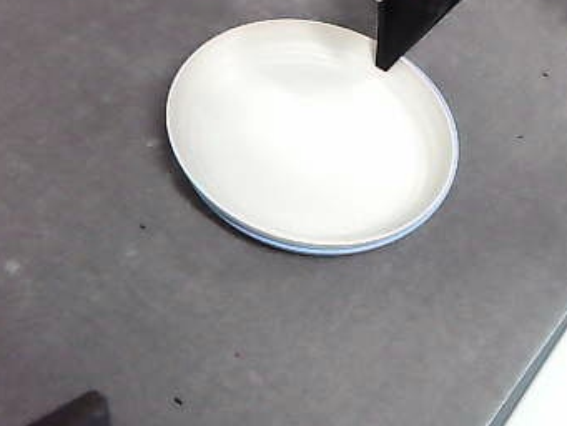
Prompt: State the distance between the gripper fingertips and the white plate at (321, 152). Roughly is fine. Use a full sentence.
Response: The separation between the fingertips and the white plate at (321, 152) measures 43 cm.

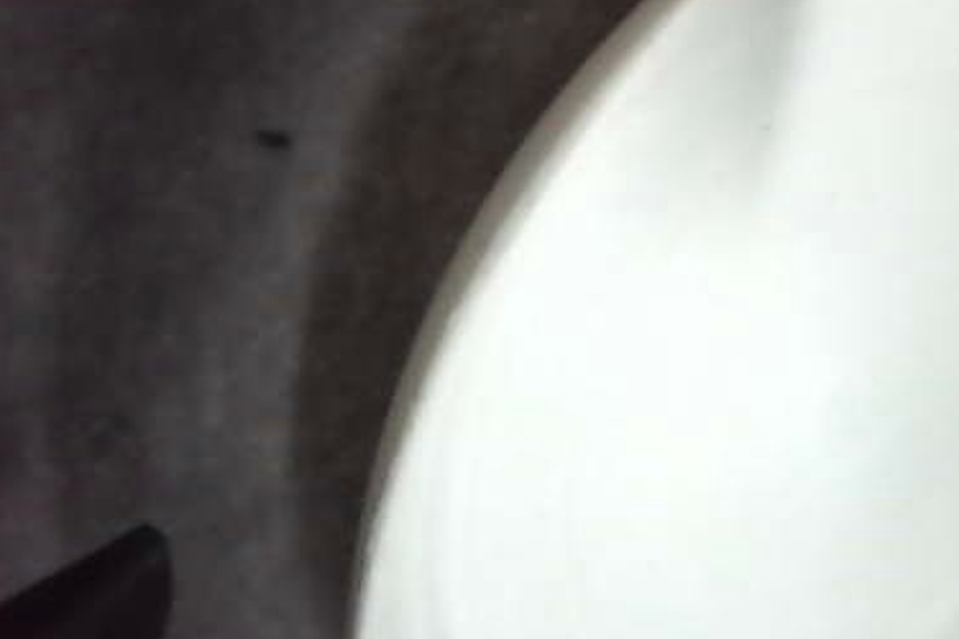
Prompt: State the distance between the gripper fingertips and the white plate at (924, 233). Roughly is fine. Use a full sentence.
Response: The separation between the fingertips and the white plate at (924, 233) measures 9 cm.

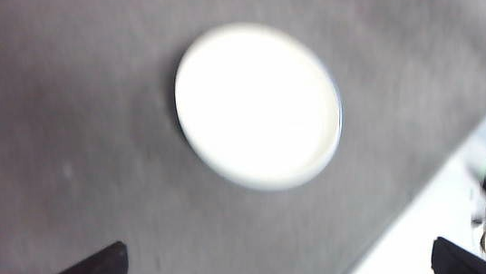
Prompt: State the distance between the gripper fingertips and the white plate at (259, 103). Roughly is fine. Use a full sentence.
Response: The separation between the fingertips and the white plate at (259, 103) measures 39 cm.

